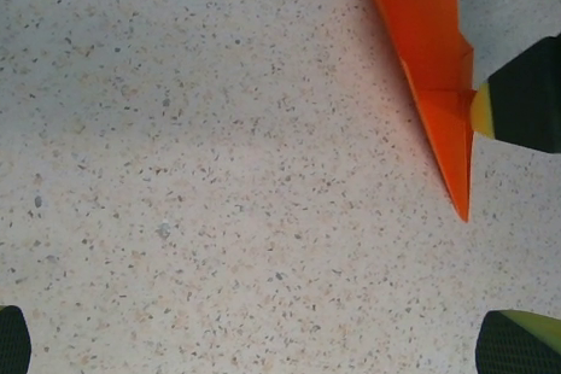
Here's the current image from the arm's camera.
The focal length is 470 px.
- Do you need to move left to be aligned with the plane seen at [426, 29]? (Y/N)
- N
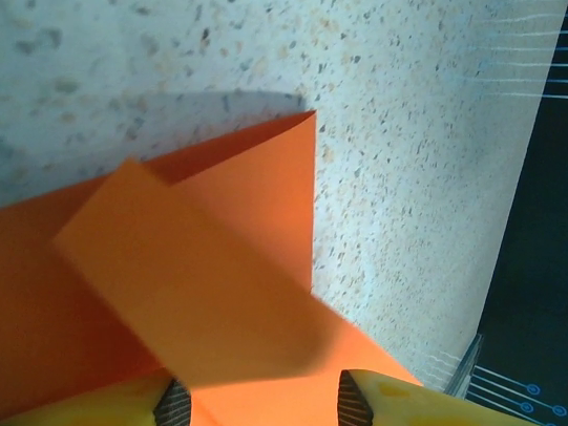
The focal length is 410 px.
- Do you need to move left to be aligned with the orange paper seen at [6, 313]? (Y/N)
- Y
